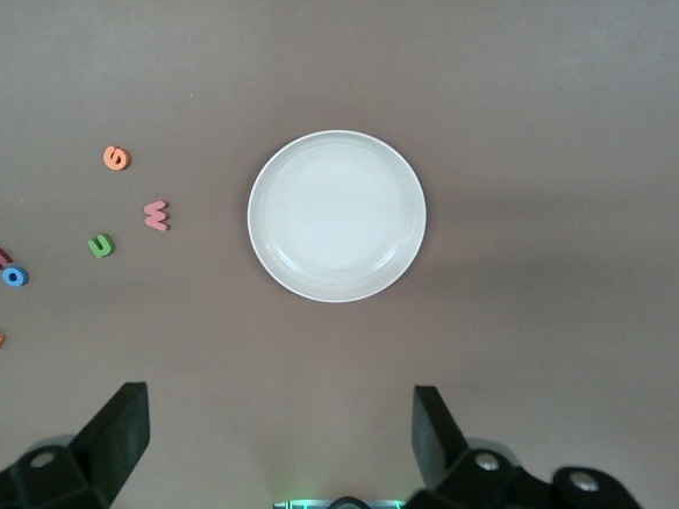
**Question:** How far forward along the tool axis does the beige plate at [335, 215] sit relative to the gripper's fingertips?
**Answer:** The remaining forward travel before the fingers are even with the beige plate at [335, 215] is 36.4cm.

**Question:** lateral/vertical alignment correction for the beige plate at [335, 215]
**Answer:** For a straight-on approach to the beige plate at [335, 215], shift the end effector 3.8cm right and 3.7cm up.

